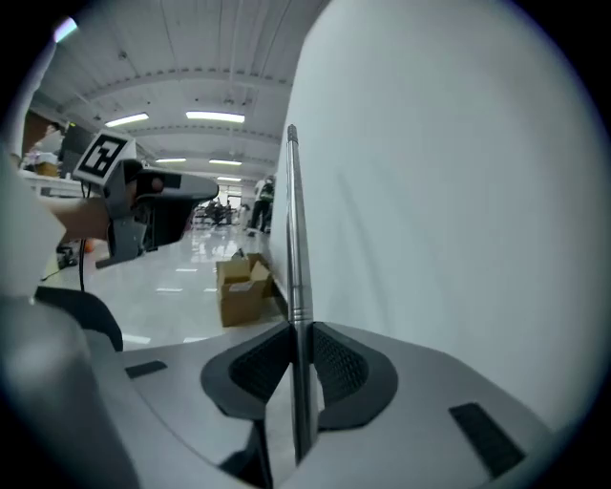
How much greater is the camera distance to the point at (401, 323) than to the point at (294, 313)? [cm] 7.7
How much greater is the camera distance to the point at (241, 287) than to the point at (372, 166)? [cm] 28.2
How much greater is the camera distance to the point at (397, 224) than to the point at (419, 247)? [cm] 3.1
depth of the point at (413, 226)
[cm] 17.5
Give me the direct distance from the point at (372, 166) to the point at (401, 323). [cm] 27.6
In the actual world, the point at (419, 247) is how far from the point at (241, 287)? [cm] 55.6
